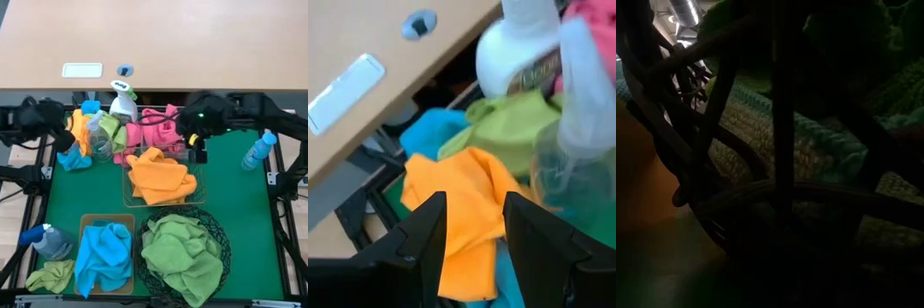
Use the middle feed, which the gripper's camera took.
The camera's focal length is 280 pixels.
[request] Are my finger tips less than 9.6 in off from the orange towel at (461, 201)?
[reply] Yes
